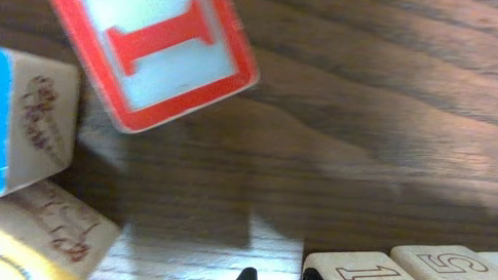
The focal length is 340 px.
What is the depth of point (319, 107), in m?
0.10
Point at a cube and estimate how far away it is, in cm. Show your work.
Location: (10, 87)
Endpoints: (12, 50), (12, 190)
Apparent size = 190 − 50 = 140 px
True size ≈ 2.8 cm
Depth = focal length × true size / apparent size = 340 × 2.8 / 140 = 6.8 cm
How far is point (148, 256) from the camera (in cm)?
10.4
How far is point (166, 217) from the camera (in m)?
0.10
